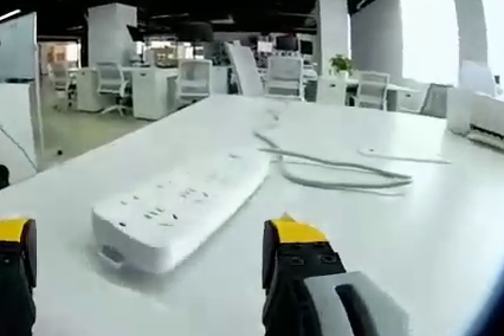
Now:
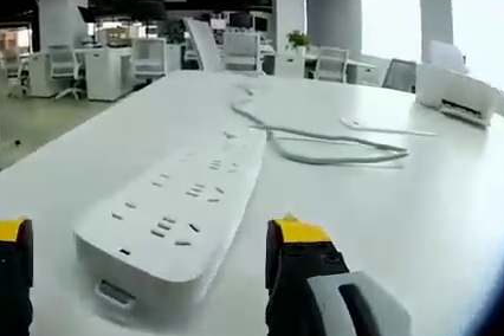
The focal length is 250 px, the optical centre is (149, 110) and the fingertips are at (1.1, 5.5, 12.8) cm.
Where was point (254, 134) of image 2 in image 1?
[261, 156]
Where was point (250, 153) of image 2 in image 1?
[247, 171]
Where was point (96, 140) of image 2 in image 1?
[127, 153]
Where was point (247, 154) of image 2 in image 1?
[244, 172]
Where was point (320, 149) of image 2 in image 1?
[324, 174]
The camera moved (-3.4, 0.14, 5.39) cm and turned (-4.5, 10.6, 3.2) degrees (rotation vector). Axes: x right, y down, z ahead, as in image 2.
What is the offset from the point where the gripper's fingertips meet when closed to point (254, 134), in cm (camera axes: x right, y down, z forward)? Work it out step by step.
In image 1: (261, 156)
Lens distortion: large, but it mostly cancels out here
Corrected for the turn = (261, 156) rotated by (4.5, -10.6, -3.2) degrees = (210, 129)
Parallax in x = 210 - 254 = -44 px
Pixels from centre = 210 - 149 = 61 px
Depth = (focal length * move right - pixels from centre * move ahead) / parallax = (250 * (-3.4) - 61 * 5.39) / (-44) = (-850 - 328.79) / (-44) = -1178.79 / (-44) = 26.8 cm
Right of the camera ≈ 12.1 cm
Down from the camera ≈ 2.7 cm
From the fingertips = (right, down, depth) - fingertips = (12.1, 2.7, 26.8) - (1.1, 5.5, 12.8) = (11.0, -2.8, 14.0) cm
Would the fingertips close on that exact spot? no
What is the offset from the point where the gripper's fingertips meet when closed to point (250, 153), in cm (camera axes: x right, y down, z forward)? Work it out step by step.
In image 1: (247, 171)
Lens distortion: small
Corrected for the turn = (247, 171) rotated by (4.5, -10.6, -3.2) degrees = (198, 144)
Parallax in x = 198 - 250 = -52 px
Pixels from centre = 198 - 149 = 49 px
Depth = (focal length * move right - pixels from centre * move ahead) / parallax = (250 * (-3.4) - 49 * 5.39) / (-52) = (-850 - 264.11) / (-52) = -1114.11 / (-52) = 21.4 cm
Right of the camera ≈ 9.2 cm
Down from the camera ≈ 3.9 cm
From the fingertips = (right, down, depth) - fingertips = (9.2, 3.9, 21.4) - (1.1, 5.5, 12.8) = (8.1, -1.6, 8.6) cm
Would the fingertips close on that exact spot? no
